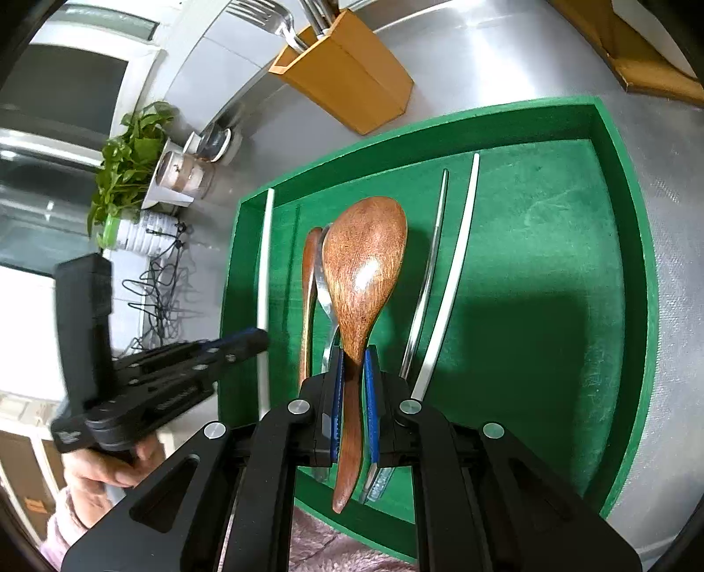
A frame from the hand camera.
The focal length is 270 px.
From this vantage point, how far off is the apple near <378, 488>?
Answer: No apple in view, so I can't say.
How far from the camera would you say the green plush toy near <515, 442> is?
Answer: I don't see a green plush toy.
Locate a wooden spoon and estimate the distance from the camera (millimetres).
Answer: <363, 269>, 109 millimetres
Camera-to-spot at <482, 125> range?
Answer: Looks like 122 millimetres.
